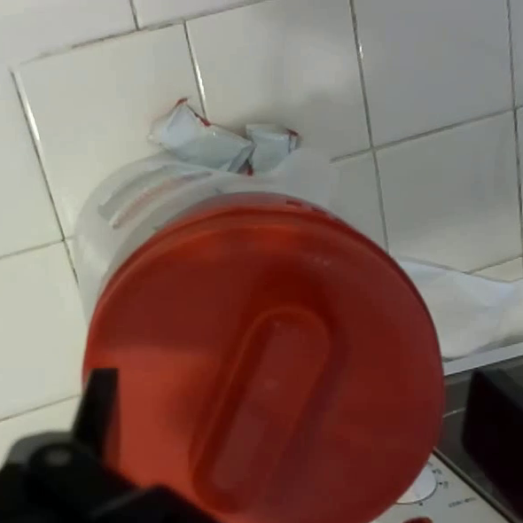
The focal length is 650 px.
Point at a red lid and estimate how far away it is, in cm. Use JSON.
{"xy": [261, 325], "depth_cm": 19.1}
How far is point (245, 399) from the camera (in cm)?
19.4
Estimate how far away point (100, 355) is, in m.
0.203
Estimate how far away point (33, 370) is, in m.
0.453
